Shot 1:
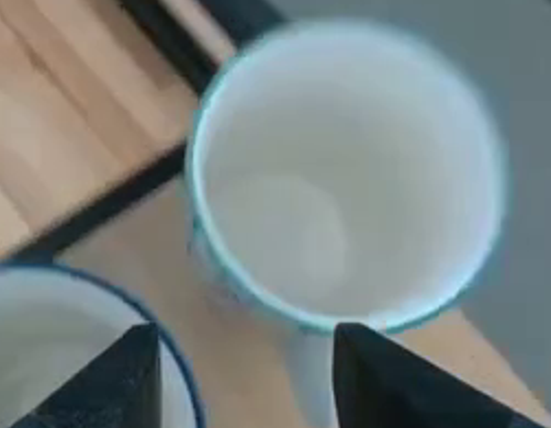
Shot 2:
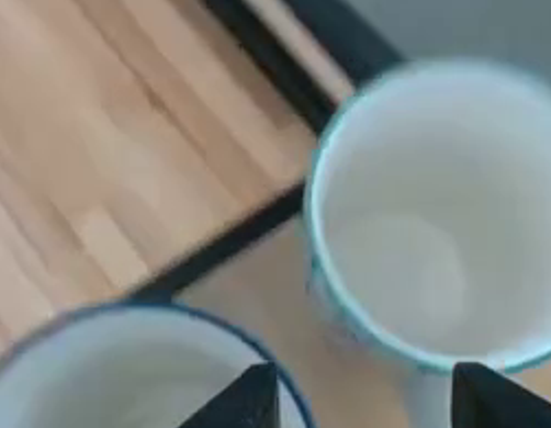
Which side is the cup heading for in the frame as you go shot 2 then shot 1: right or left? left
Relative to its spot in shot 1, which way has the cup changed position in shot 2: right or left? right
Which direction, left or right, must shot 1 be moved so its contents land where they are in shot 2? right
